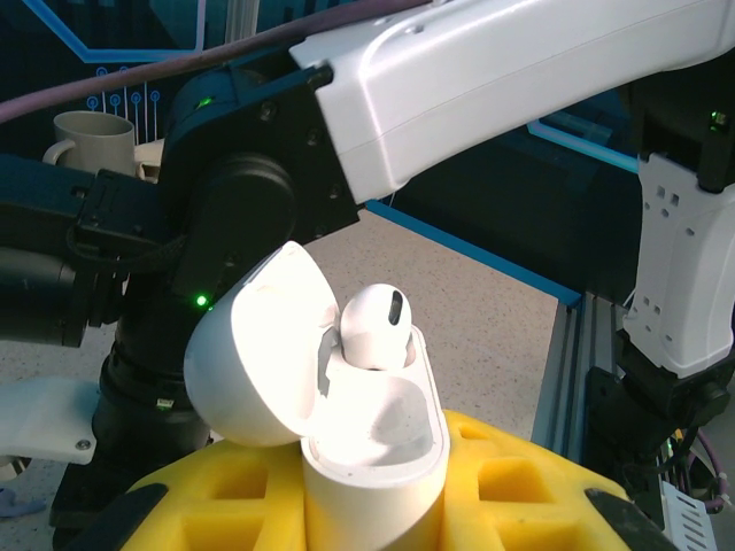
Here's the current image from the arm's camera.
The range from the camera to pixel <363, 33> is 159 millimetres.
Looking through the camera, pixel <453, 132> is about 173 millimetres away.
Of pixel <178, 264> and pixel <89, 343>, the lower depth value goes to pixel <178, 264>.
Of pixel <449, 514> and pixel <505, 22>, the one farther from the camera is pixel <505, 22>.
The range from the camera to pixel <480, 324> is 578 millimetres.
